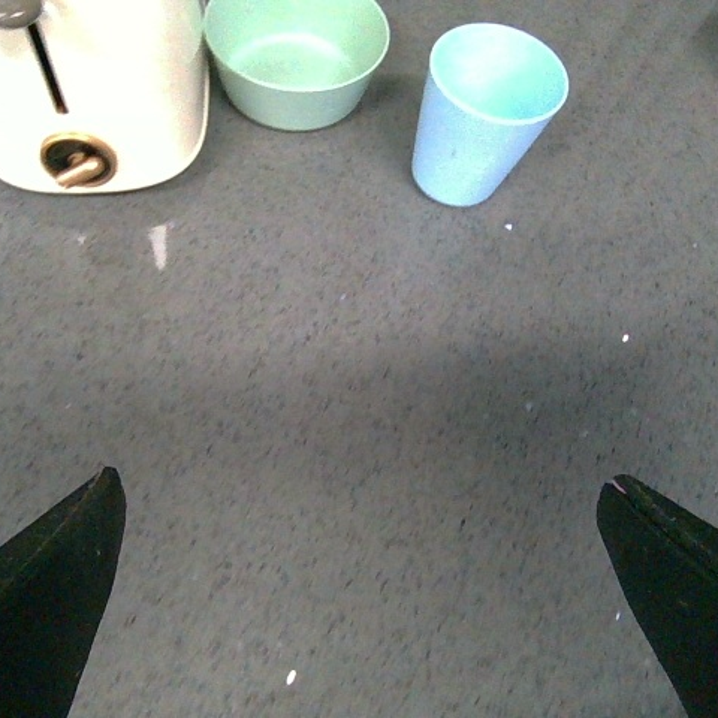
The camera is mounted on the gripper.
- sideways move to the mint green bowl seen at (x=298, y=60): 0.011 meters left
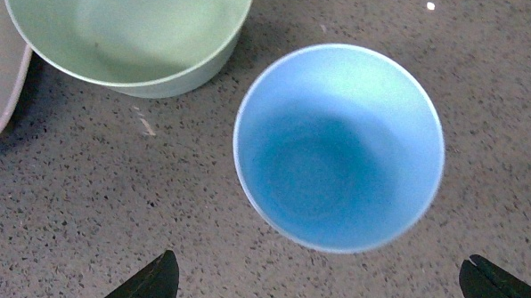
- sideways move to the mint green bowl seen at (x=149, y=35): 0.090 meters left
